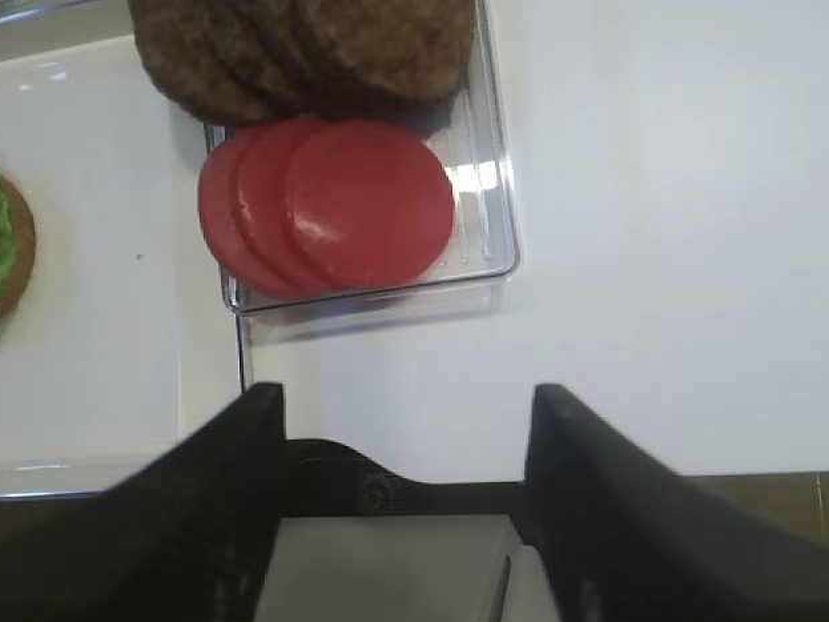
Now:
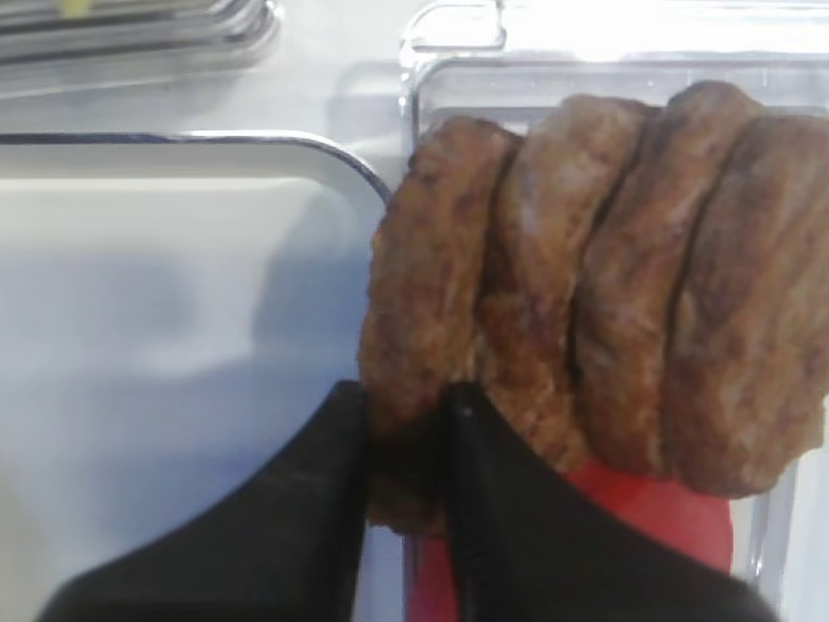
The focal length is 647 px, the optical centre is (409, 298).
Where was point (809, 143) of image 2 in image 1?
out of view
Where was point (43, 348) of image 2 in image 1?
[78, 131]
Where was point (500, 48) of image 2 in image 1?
out of view
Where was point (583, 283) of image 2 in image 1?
out of view
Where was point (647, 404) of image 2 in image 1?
[262, 18]
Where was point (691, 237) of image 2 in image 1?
out of view
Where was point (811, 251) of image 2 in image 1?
out of view
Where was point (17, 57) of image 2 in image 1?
out of view
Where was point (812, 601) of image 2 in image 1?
[529, 245]
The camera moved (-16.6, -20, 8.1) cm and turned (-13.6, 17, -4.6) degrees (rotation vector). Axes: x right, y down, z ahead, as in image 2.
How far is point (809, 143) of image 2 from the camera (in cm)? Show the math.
In image 1: out of view, so can't triangulate
Depth ≈ 12.4 cm
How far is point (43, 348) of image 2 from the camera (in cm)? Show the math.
In image 1: (78, 131)
Lens distortion: small
With the camera's turn undone = (78, 131) rotated by (13.6, -17, 4.6) degrees = (-255, -166)
Parallax in y = -166 - 348 = -514 px
Pixels from centre = -166 - 298 = -464 px
Depth = (focal length × move down - pixels from centre × move ahead) / parallax = (647 × (-20) - (-464) × 8.1) / (-514) = (-12940 - (-3758.4)) / (-514) = -9181.6 / (-514) = 17.9 cm
